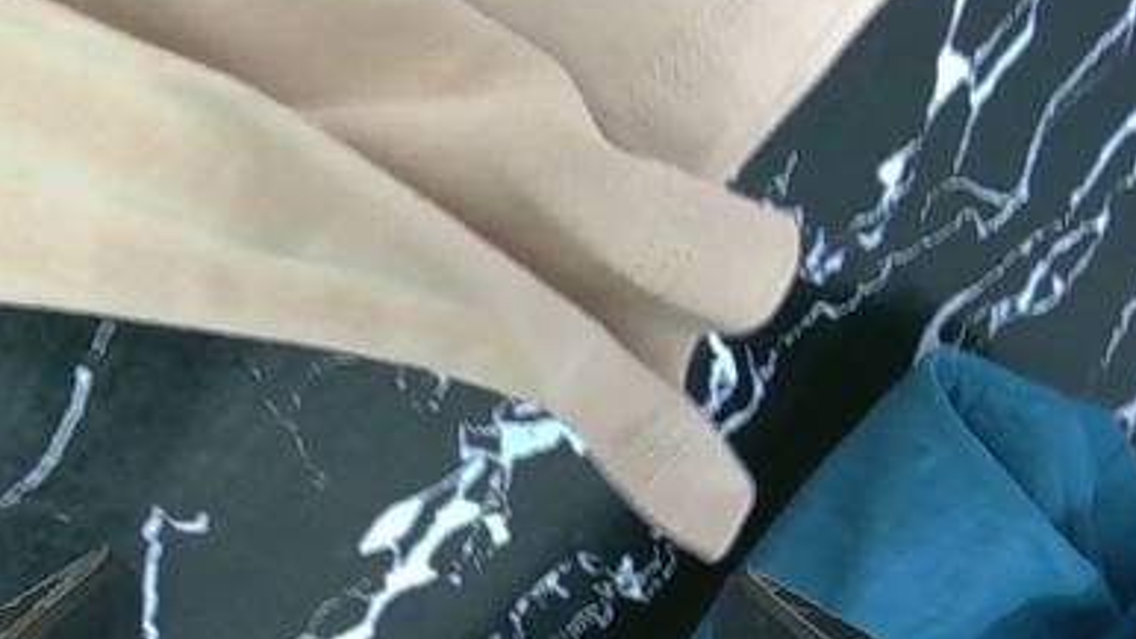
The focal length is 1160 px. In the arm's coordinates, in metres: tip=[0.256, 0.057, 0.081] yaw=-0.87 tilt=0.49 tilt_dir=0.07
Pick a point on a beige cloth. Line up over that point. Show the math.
Beige cloth: at (348, 22)
Going straight down, the gripper lands at: (300, 377)
Offset right in the image ≈ 0.010 m
Offset up in the image ≈ 0.063 m
Image right, in the arm's axes = (cos(yaw), sin(yaw)) = (cos(-0.87), sin(-0.87)) = (0.645, -0.764)
Image up, in the arm's axes = (-sin(yaw), cos(yaw)) = (0.764, 0.645)
Move = offset right × image right + offset up × image up = 0.010 × (0.645, -0.764) + 0.063 × (0.764, 0.645) = (0.055, 0.033) m
Goal = tip + move = (0.256, 0.057) + (0.055, 0.033) = (0.311, 0.090) m
Distance to move = √(0.055² + 0.033²) = 0.064 m
Lined up already (within 0.02 m)? 0.064 ≥ 0.02, so no
